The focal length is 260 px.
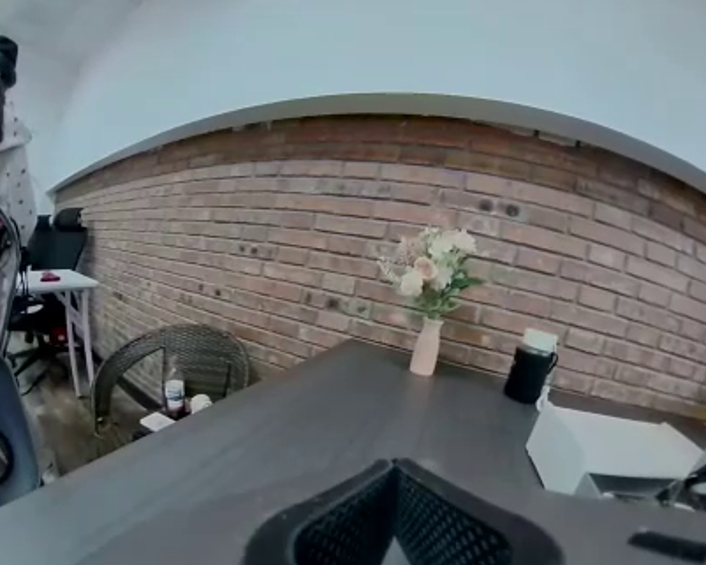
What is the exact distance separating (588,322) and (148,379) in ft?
6.307

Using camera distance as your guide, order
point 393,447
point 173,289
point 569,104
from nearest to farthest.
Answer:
point 393,447 → point 569,104 → point 173,289

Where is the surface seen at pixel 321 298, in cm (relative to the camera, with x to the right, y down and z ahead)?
(-10.0, 4.9, 83.7)

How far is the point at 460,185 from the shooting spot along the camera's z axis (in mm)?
681

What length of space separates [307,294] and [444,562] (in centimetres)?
82.4

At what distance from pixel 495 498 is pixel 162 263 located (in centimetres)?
149.2

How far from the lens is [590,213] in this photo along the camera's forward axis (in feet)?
1.777

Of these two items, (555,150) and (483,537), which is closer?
(483,537)

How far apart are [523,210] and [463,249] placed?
322mm

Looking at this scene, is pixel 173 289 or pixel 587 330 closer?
pixel 587 330

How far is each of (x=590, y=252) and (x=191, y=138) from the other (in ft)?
5.270

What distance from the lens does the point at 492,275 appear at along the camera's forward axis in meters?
0.644

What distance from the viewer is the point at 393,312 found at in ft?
2.448

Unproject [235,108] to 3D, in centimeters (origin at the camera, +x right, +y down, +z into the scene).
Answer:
(-40.9, -59.9, 82.6)

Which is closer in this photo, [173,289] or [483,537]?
[483,537]

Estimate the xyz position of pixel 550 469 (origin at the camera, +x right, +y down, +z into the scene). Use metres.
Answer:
(0.236, 0.222, 0.216)

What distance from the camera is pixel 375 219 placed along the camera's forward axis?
773 millimetres

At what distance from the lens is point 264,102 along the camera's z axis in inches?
30.48

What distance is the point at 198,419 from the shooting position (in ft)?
0.953

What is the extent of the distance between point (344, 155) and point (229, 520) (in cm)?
88.6

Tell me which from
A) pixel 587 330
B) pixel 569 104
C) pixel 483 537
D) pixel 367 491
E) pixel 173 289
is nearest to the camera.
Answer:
pixel 483 537

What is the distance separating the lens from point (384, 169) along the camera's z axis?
76.5 centimetres

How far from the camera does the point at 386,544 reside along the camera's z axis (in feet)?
0.251
